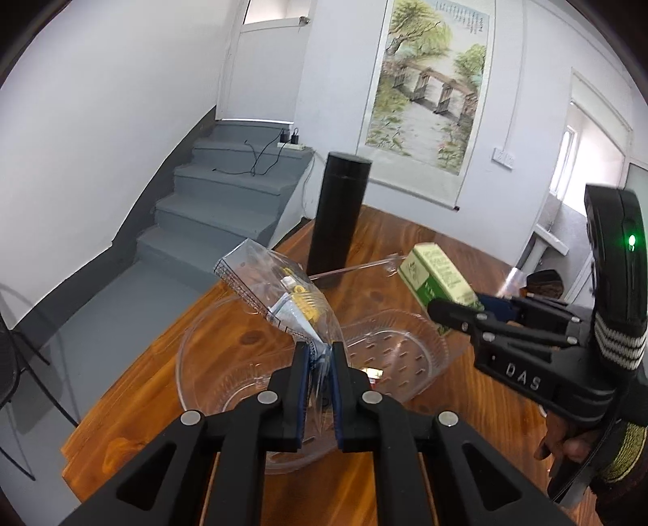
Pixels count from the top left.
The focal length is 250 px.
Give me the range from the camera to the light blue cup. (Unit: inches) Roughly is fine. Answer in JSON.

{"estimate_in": null}

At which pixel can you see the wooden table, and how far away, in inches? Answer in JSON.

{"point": [142, 397], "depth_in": 8}

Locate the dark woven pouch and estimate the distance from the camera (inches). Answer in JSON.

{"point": null, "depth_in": null}

